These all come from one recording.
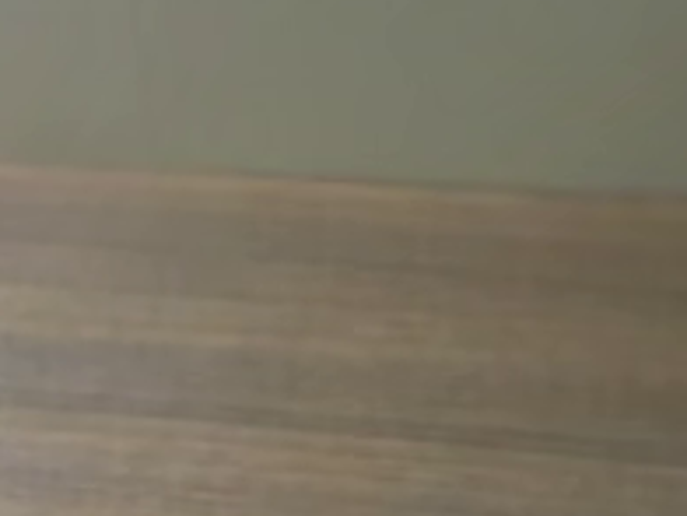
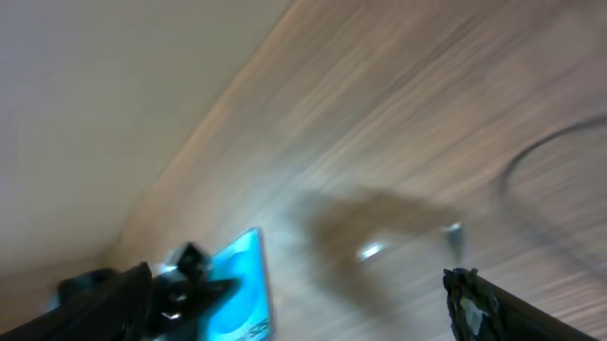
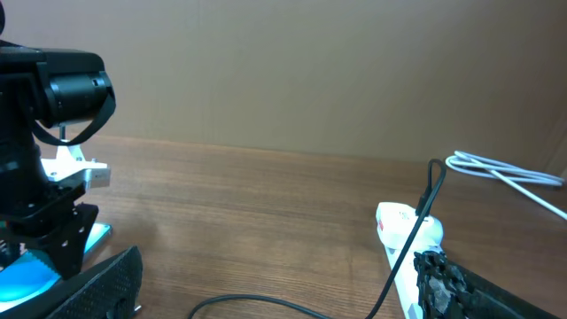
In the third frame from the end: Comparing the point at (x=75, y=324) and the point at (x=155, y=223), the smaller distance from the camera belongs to the point at (x=75, y=324).
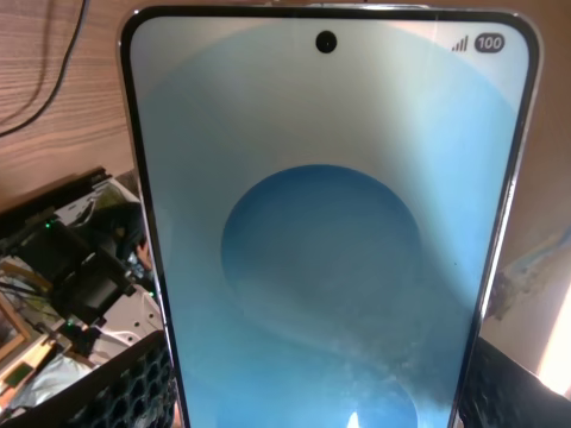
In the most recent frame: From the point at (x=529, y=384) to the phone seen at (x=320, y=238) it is 5 centimeters.
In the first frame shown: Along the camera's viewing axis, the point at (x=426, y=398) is 46 centimeters out.
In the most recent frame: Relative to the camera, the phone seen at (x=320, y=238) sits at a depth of 8 centimeters.
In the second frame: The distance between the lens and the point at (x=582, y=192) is 30 centimeters.
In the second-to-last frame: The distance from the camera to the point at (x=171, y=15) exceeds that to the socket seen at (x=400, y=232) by 22 centimeters.
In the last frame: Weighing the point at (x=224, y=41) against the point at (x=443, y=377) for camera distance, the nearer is the point at (x=224, y=41).
